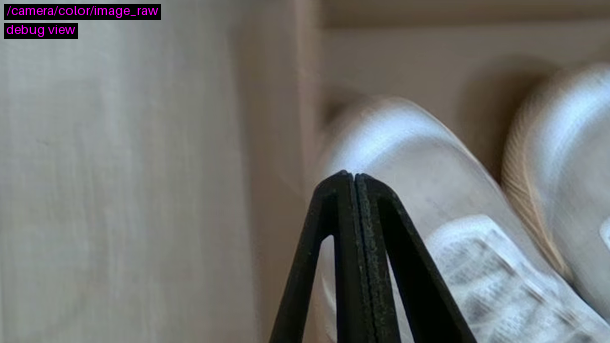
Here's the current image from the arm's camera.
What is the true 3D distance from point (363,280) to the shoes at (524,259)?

around 19 centimeters

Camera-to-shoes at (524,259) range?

around 26 centimeters

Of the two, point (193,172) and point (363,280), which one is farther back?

point (193,172)

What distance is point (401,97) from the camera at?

around 30 centimeters

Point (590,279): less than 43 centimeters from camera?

yes

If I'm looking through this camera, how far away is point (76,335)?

around 27 centimeters

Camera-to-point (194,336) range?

around 28 centimeters

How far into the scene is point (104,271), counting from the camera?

around 27 centimeters

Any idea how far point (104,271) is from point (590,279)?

around 24 centimeters

